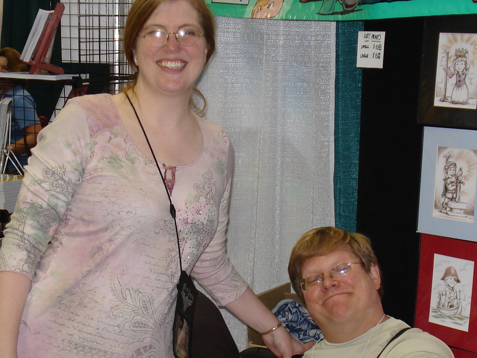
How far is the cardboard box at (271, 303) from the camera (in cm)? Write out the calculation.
Edges: (290, 285), (247, 338)
Real span ≈ 24.3 cm
Apparent span = √((290 - 247)² + (338 - 285)²) = 68 px
Focal length ≈ 700 px
Depth = focal length × real span / apparent span = 700 × 24.3 / 68 = 250.1 cm
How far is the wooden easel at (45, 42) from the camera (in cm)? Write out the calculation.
Edges: (58, 2), (57, 74)
Real span ≈ 27.5 cm
Apparent span = √((58 - 57)² + (74 - 2)²) = 72 px
Depth = focal length × real span / apparent span = 700 × 27.5 / 72 = 267.4 cm
